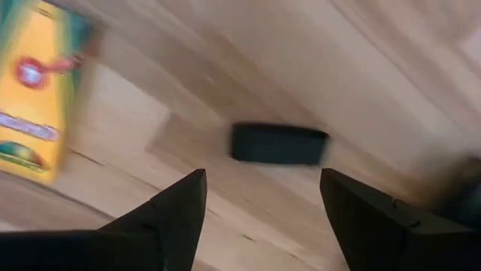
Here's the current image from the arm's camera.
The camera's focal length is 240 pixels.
Where does the yellow Crayola crayon packet at pixel <46, 32> sit laterally compared with the fingertips?
[a] right: 10.6cm
[b] left: 10.6cm
b
What's the along-axis gap between the gripper tips and the yellow Crayola crayon packet at pixel <46, 32>?
[a] 0.7cm
[b] 1.1cm
[c] 1.8cm
[d] 2.9cm
d
From the gripper's perspective, how far above or below its aim is the yellow Crayola crayon packet at pixel <46, 32>?
[a] down: 6.1cm
[b] up: 6.1cm
b
